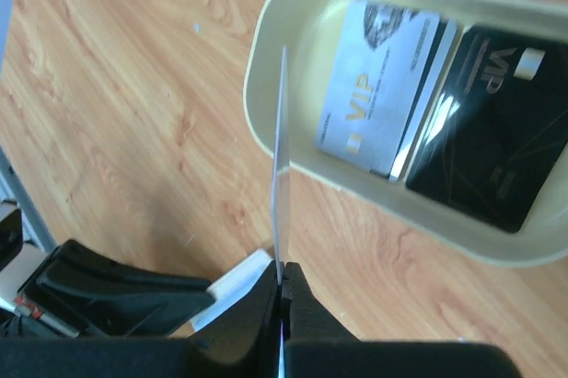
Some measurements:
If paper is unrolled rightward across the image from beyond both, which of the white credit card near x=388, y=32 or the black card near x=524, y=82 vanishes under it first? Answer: the white credit card
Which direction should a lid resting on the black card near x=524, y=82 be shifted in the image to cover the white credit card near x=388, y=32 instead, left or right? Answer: left
